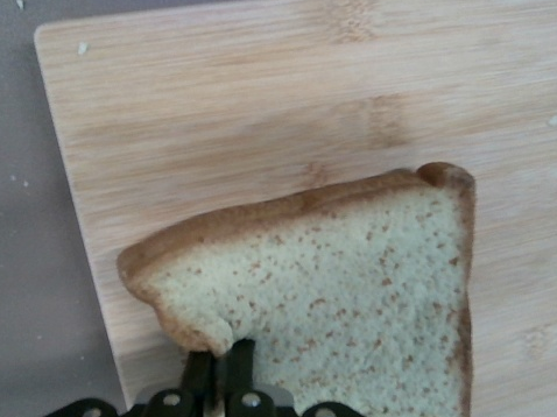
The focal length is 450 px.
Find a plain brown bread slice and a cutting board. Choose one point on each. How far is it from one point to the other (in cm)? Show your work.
Plain brown bread slice: pixel (343, 276), depth ~ 15.2 cm
Cutting board: pixel (196, 108), depth ~ 14.5 cm
Gap in the image plane ~ 7.3 cm
Depth gap = 15.2 - 14.5 = 0.7 cm
Straight-line distance = sqrt(gap in the image plane**2 + depth gap**2) = sqrt(7.3**2 + 0.7**2) = 7.3 cm
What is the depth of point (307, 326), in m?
0.153
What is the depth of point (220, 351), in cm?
14.6
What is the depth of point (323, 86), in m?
0.153
